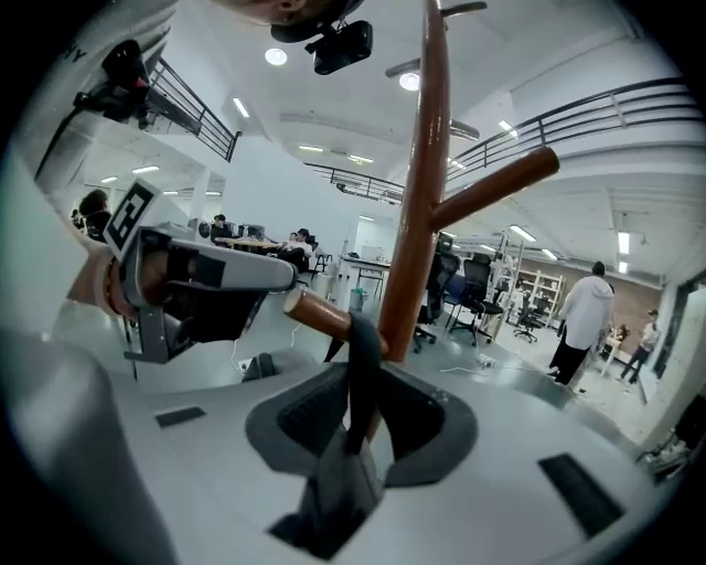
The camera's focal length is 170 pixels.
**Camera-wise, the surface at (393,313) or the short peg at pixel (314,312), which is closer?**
Of the surface at (393,313) and the short peg at pixel (314,312), the shallower in depth is the short peg at pixel (314,312).

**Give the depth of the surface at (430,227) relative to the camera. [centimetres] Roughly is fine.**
The z-distance from the camera to the surface at (430,227) is 12 centimetres.

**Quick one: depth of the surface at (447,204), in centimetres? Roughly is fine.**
The estimated depth of the surface at (447,204) from the camera is 10 centimetres.

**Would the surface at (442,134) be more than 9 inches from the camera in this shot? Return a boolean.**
False

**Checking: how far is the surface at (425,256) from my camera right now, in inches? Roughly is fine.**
The estimated depth of the surface at (425,256) from the camera is 5 inches.

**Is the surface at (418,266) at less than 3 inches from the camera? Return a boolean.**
False

